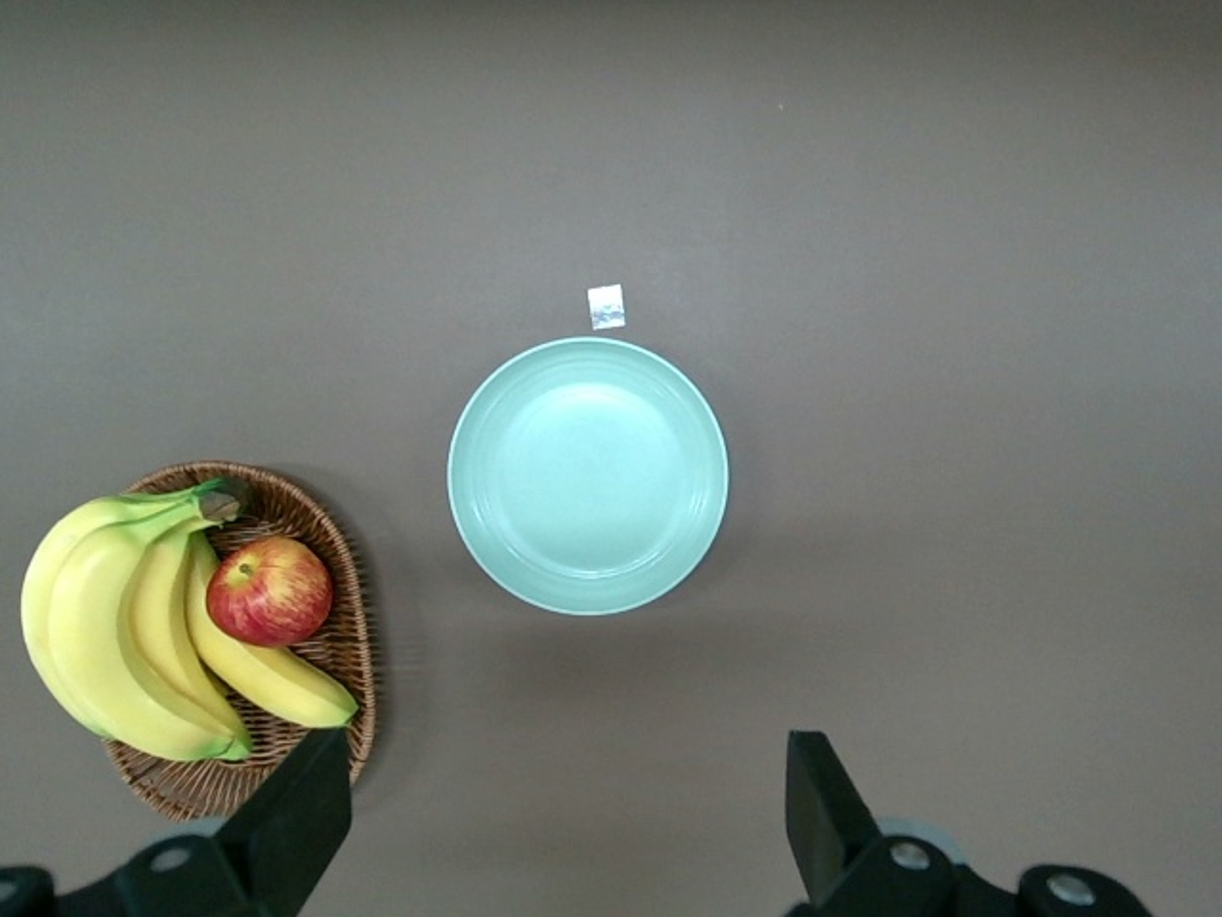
the plate seen at (587, 449) how wide
Measure in cm. Answer: 19.8 centimetres
how far is it the plate seen at (587, 449) to the small white tag seen at (604, 297)
Measure in cm. Answer: 11.2 centimetres
At what distance from the camera does the small white tag appear? Measure in cm. Answer: 53.8 centimetres
